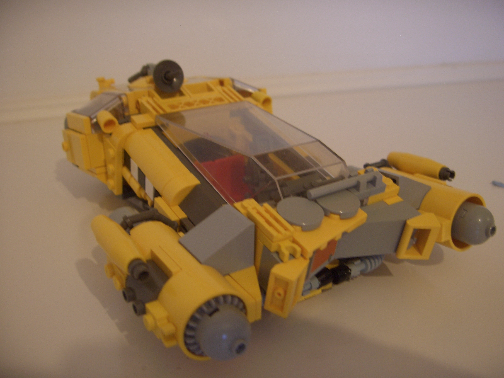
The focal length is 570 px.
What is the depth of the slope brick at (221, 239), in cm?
18.7
